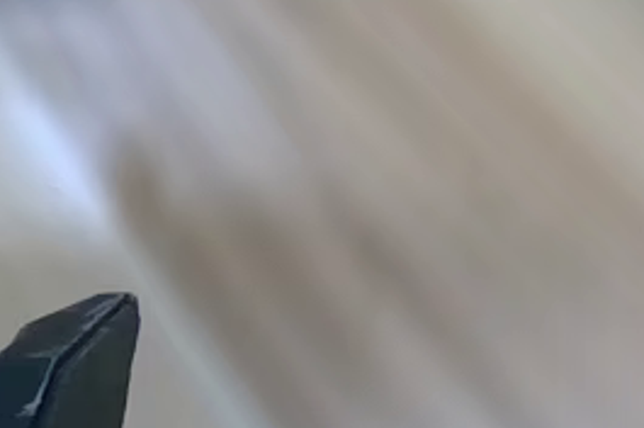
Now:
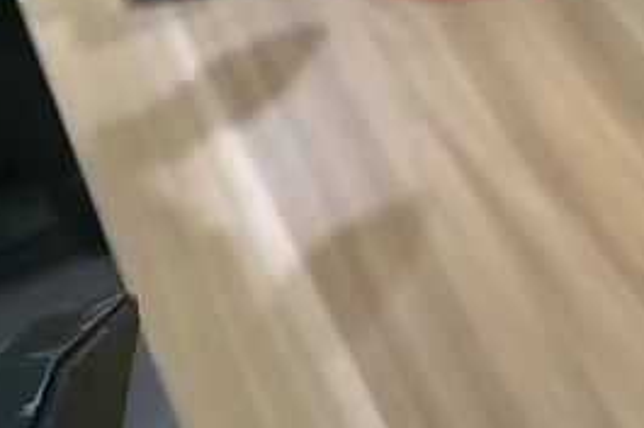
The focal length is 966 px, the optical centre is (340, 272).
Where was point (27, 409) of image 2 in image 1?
on the gripper
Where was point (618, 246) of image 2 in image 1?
[341, 35]
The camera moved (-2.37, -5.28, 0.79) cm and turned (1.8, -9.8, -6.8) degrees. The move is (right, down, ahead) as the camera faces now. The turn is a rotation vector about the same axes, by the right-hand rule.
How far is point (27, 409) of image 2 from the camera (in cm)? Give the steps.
Same point in image 1: it moves with the camera, so can't triangulate
Depth ≈ 9.6 cm
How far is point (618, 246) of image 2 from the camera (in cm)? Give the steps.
Same point in image 1: (341, 35)
Lens distortion: small
With the camera's turn undone = (341, 35) rotated by (-1.8, 9.8, 6.8) degrees = (534, 75)
Parallax in y = 75 − 246 = -171 px
Pixels from centre = 75 − 272 = -197 px
Depth = (focal length × move down − pixels from centre × move ahead) ÷ parallax = (966 × (-5.28) − (-197) × 0.79) ÷ (-171) = (-5100.48 − (-155.63)) ÷ (-171) = -4944.85 ÷ (-171) = 28.9 cm
